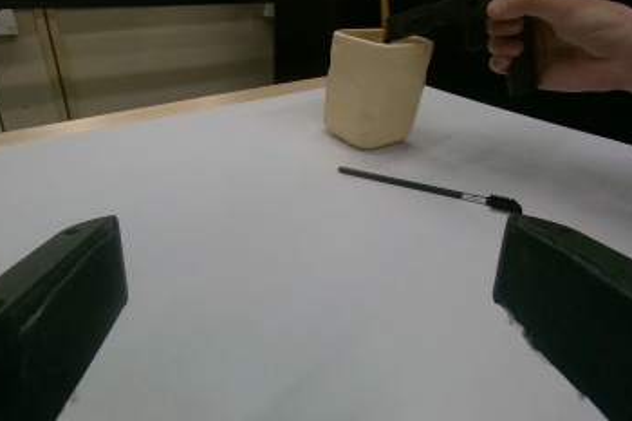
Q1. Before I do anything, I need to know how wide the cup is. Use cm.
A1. 10

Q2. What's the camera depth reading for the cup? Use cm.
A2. 37

